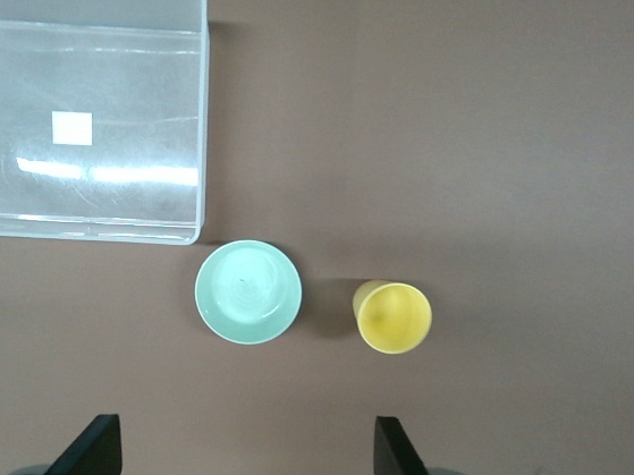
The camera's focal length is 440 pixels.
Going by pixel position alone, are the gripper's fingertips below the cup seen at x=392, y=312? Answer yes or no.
Yes
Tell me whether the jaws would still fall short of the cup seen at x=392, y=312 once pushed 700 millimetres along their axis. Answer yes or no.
No
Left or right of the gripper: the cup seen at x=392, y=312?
Right
